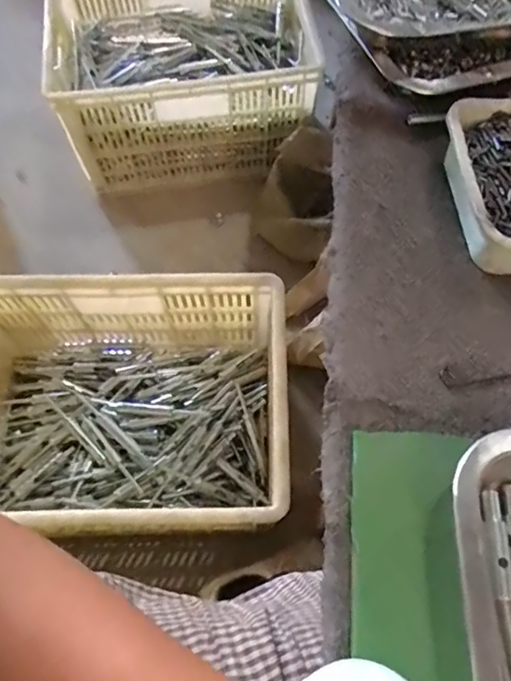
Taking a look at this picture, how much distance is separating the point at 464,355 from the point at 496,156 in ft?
0.454

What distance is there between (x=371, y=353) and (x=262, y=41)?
35.45 inches

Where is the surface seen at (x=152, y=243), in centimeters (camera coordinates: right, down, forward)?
(-21.6, -20.5, 110.7)

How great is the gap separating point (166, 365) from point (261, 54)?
0.630 meters

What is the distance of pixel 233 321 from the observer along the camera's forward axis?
2.630ft

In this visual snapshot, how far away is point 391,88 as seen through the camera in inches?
15.41

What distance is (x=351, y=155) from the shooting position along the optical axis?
384 millimetres

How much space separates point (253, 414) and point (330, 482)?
1.737 feet

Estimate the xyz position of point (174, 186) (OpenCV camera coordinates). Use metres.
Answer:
(-0.164, -0.315, 1.068)

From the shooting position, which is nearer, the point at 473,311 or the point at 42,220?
the point at 473,311

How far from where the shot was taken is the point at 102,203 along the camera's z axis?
1.105 m

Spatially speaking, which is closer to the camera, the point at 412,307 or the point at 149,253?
the point at 412,307

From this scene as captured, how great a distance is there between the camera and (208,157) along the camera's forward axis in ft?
3.340

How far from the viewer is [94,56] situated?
0.971 m

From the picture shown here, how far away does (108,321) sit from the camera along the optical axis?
821 mm

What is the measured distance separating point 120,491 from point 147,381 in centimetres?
16.6

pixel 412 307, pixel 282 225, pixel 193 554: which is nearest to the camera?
pixel 412 307

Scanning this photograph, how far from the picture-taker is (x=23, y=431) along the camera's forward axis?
84.5 centimetres

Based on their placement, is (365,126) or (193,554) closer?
(365,126)

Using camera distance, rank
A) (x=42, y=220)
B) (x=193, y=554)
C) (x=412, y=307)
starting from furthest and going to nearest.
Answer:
(x=42, y=220) > (x=193, y=554) > (x=412, y=307)

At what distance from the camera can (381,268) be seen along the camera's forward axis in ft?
1.147

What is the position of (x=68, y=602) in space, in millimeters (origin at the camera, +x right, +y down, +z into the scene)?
(-95, 134, 277)

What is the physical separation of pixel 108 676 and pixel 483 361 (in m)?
0.264
